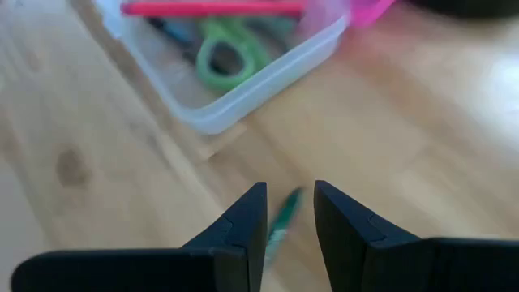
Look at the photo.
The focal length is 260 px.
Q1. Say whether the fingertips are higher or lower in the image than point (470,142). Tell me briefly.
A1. The fingertips are lower in the image.

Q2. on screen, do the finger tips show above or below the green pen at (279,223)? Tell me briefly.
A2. The finger tips appear above the green pen at (279,223) in the picture.

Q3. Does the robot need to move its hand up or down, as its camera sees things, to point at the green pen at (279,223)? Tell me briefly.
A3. That's a move down.

